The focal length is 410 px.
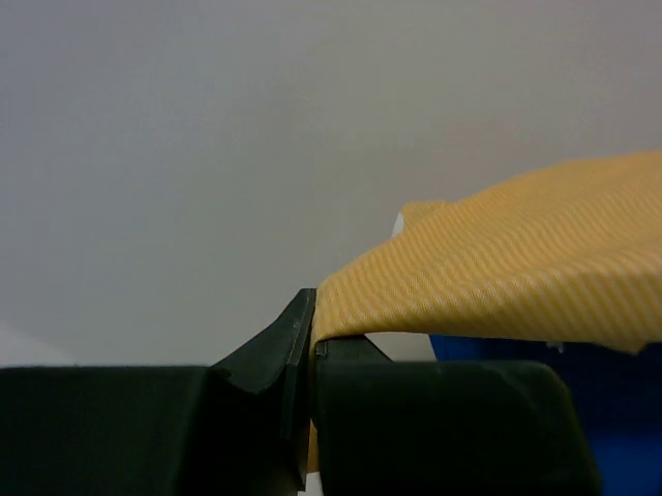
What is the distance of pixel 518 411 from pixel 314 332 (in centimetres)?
7.3

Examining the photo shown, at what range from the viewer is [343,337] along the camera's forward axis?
0.097 meters

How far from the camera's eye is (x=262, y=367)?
78 mm

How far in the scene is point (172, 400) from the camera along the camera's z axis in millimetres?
32

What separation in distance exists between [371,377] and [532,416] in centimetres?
1.3

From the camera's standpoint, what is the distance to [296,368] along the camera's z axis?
0.078 meters

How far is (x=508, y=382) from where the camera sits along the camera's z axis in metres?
0.033

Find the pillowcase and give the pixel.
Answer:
(517, 258)

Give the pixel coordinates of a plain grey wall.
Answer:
(207, 155)

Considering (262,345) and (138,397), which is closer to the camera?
(138,397)

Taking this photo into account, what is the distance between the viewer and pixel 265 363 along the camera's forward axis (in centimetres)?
8.0

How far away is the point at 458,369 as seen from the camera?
3.4cm

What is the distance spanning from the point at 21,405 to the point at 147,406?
0.033 ft

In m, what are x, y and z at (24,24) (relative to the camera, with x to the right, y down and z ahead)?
(-0.215, -0.160, 0.279)

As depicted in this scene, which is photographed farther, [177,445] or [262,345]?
[262,345]

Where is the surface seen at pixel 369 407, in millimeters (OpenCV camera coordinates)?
(3, 12, 31)

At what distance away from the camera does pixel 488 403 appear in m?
0.031
